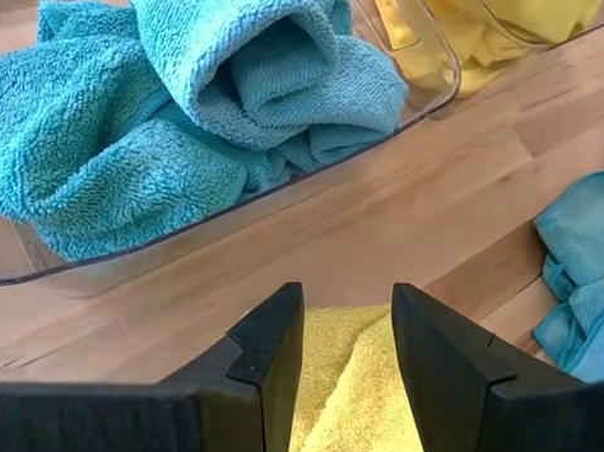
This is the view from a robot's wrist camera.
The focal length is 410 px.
Prompt: What is the vertical displacement of the blue towel @ column 138, row 121 from the gripper axis in the gripper's frame?
Response: Up: 38mm.

Prompt: How much more forward travel do the fingers need to be level with the yellow towel @ column 353, row 422?
Response: Approx. 83mm.

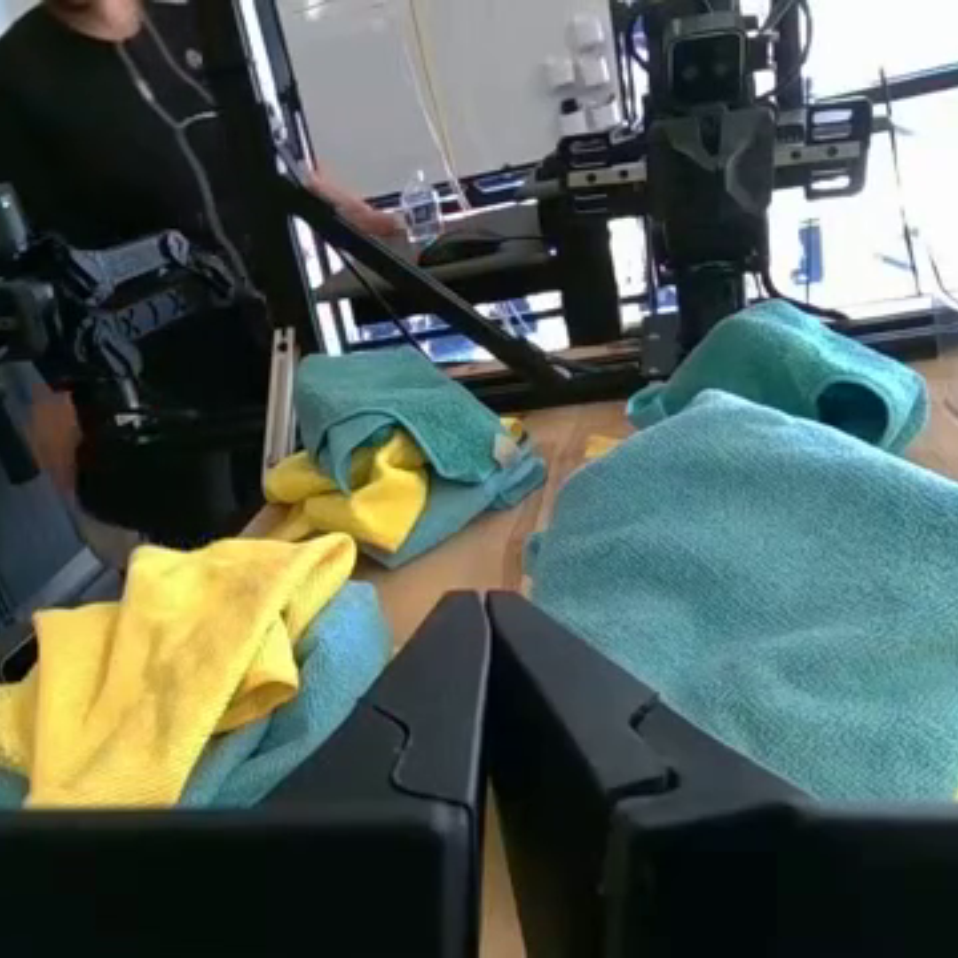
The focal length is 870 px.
Prompt: What is the vertical displacement of the yellow towel @ column 166, row 666 from the gripper axis in the gripper's frame?
Response: Down: 134mm.

Prompt: How much more forward travel do the fingers need to be level with the blue towel @ column 804, row 584?
Response: Approx. 156mm.

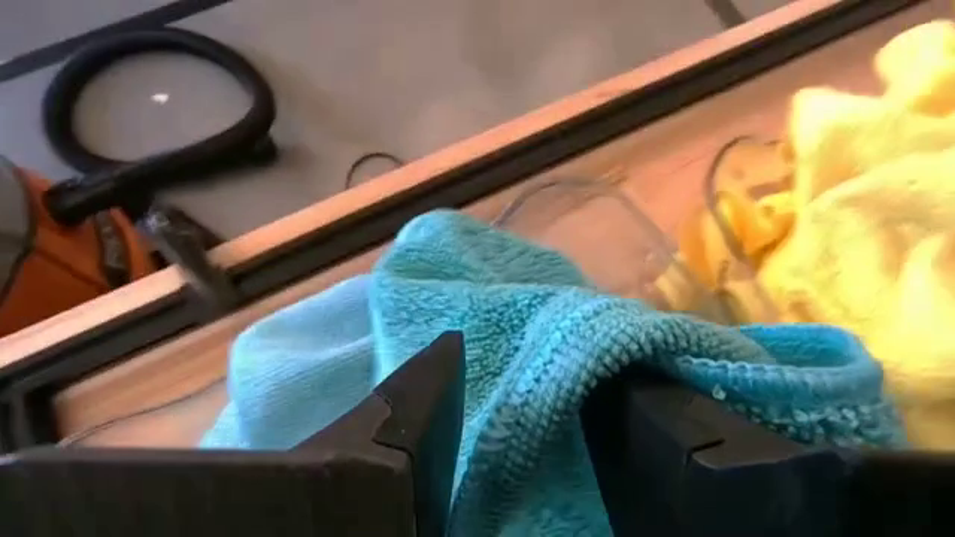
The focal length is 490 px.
Prompt: What is the vertical displacement of the blue towel @ column 525, row 484 from the gripper axis in the gripper's frame?
Response: Down: 13mm.

Prompt: How much more forward travel do the fingers need to be level with the yellow towel @ column 843, row 239?
Response: Approx. 98mm.

